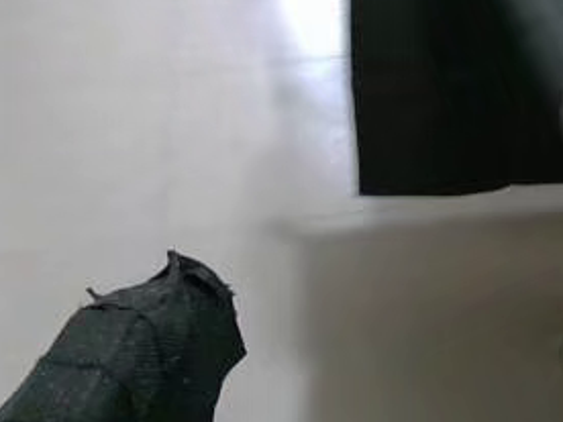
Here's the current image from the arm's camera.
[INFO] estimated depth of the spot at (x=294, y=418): 1050 mm.
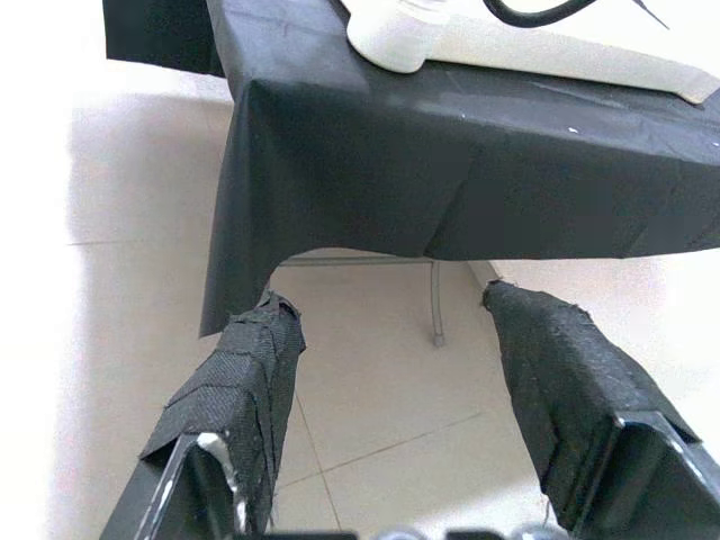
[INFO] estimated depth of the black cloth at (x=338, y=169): 306 mm.
